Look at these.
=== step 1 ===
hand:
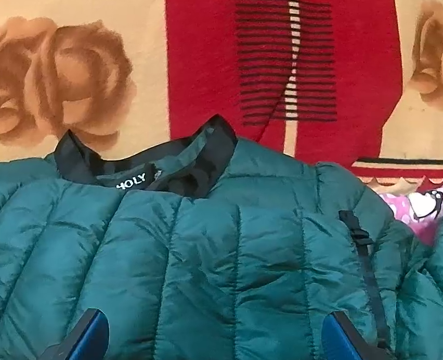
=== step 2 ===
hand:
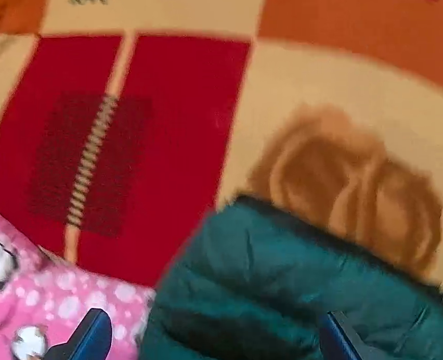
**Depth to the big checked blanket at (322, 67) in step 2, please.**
Approximately 10.9 inches

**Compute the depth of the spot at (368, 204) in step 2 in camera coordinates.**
Approximately 10.6 inches

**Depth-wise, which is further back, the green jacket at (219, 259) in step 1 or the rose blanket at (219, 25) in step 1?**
The rose blanket

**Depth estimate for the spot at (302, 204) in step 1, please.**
Approximately 10.7 inches

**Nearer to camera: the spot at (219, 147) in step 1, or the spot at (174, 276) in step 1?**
The spot at (174, 276) in step 1

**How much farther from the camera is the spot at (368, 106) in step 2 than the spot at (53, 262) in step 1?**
3.5 inches

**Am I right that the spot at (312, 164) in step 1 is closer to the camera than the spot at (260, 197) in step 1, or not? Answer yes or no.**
No

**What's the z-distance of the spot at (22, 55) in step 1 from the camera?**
Approximately 11.5 inches

